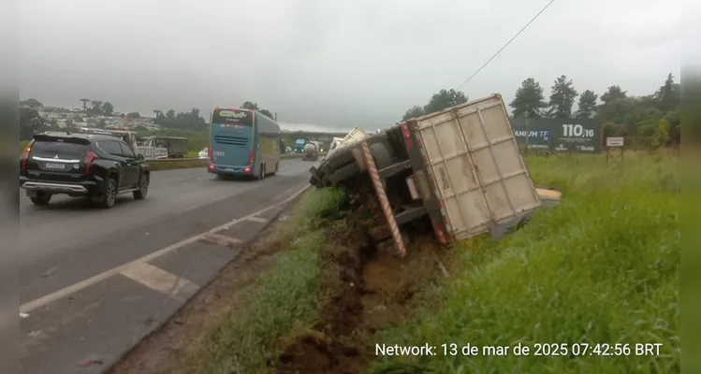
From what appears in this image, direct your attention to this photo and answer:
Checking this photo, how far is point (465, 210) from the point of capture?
8250mm

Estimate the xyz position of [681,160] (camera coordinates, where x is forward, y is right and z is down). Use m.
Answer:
(2.17, 1.31, -0.11)

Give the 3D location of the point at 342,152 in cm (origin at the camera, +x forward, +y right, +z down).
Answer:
(1081, -17, -68)

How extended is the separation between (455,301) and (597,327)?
136 cm

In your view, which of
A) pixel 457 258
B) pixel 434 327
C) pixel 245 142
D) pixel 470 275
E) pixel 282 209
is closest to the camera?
pixel 434 327

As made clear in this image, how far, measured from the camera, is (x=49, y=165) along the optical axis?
37.2ft

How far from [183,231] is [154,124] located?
24.4 feet

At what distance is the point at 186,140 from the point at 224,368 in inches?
1963

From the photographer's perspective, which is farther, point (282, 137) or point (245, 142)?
point (282, 137)

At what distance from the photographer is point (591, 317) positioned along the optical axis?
3.83m

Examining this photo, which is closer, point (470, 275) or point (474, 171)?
point (470, 275)

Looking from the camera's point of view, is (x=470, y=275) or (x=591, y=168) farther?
(x=591, y=168)

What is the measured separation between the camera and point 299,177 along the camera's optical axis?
107 ft

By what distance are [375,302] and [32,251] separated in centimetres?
515

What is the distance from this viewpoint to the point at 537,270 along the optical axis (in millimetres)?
5062

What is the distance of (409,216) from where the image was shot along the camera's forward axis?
8.43 meters

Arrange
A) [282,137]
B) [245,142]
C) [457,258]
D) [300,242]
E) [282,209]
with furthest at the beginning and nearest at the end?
1. [282,137]
2. [245,142]
3. [282,209]
4. [300,242]
5. [457,258]

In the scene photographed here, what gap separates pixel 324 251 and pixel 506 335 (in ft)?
14.7

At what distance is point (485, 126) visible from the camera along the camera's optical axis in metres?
8.48

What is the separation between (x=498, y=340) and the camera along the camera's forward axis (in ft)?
12.5

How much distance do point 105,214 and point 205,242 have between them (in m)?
3.74

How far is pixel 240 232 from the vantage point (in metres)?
11.1

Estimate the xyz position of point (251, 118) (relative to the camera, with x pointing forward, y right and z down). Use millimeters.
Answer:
(26562, -4823, -3345)
